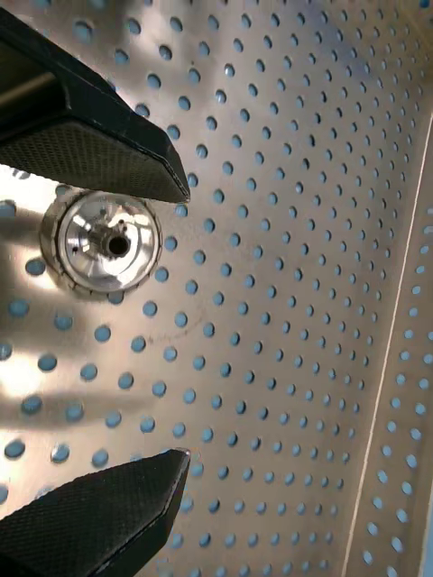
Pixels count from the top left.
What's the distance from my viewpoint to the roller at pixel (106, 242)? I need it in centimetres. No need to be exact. 12 centimetres
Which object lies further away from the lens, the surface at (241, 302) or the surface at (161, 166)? The surface at (241, 302)
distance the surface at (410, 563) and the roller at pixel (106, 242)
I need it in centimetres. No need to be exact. 24 centimetres
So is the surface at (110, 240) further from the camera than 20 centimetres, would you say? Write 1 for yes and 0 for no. 0
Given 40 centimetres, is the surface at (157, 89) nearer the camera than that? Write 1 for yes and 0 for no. 1
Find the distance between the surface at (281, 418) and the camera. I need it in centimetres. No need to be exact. 20 centimetres
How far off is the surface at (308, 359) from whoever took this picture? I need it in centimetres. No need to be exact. 20 centimetres
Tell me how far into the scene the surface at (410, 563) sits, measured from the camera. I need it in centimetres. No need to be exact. 20 centimetres
